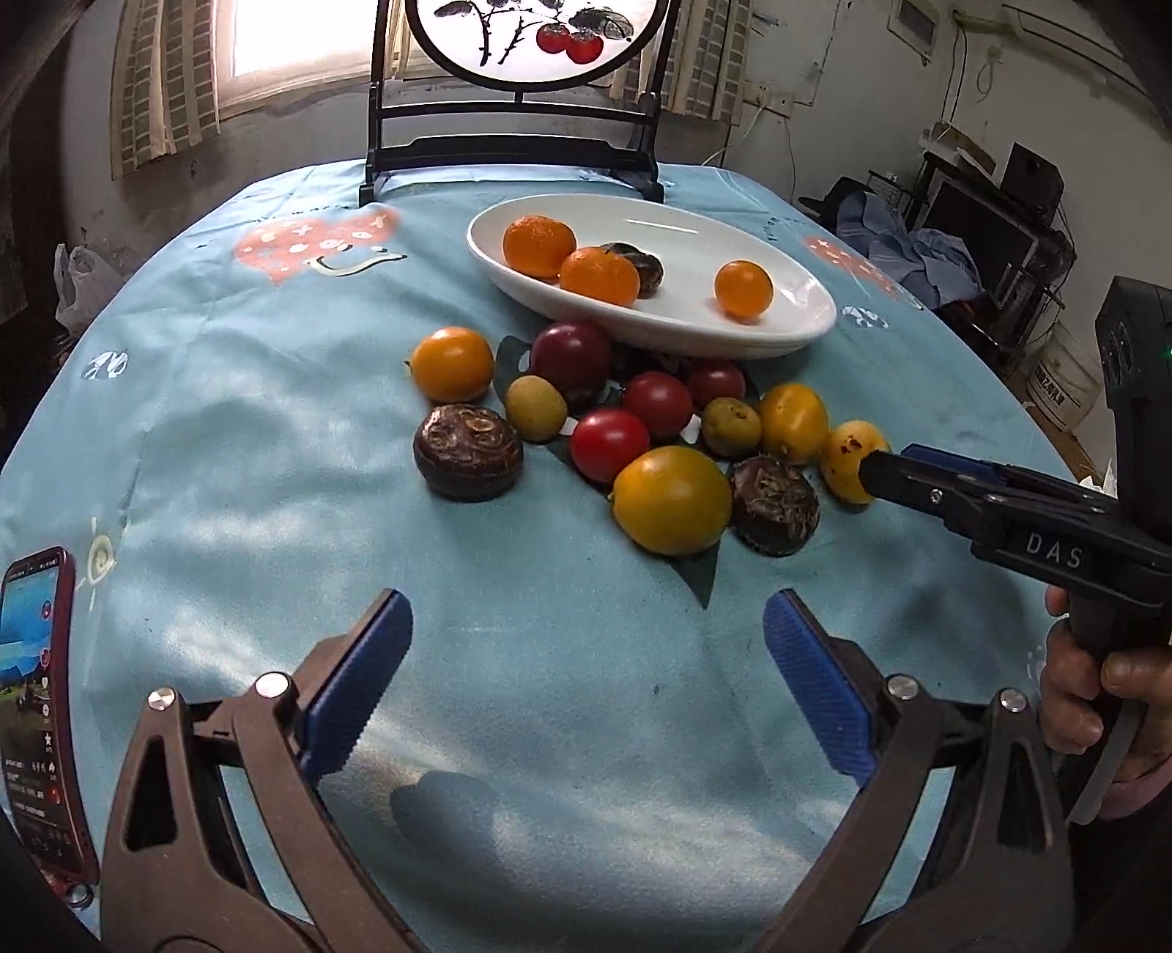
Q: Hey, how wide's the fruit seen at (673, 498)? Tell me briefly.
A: 39 mm, roughly.
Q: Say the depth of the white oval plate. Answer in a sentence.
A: The depth is 286 mm.
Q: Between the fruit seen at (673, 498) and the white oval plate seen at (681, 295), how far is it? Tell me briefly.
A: 192 mm or so.
